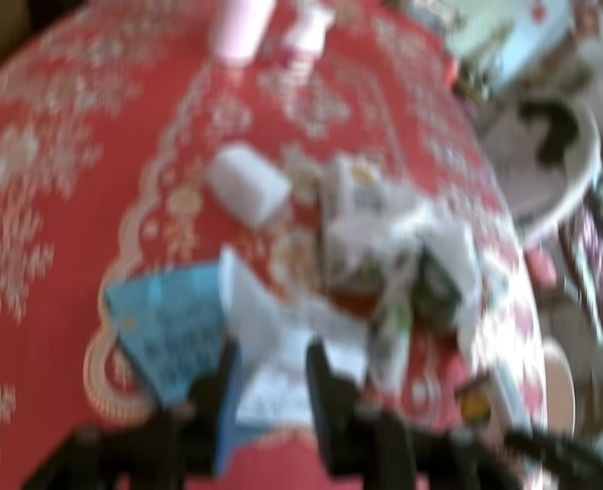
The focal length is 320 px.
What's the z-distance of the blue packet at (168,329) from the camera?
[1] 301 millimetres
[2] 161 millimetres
2
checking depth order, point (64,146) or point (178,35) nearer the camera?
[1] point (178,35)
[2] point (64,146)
2
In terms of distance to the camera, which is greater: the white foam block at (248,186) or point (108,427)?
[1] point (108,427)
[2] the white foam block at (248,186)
2
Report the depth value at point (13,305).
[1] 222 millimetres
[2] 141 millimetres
2
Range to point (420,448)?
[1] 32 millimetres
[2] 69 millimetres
2
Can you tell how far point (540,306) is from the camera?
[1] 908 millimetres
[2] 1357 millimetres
2
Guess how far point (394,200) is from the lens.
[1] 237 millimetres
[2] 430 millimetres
1
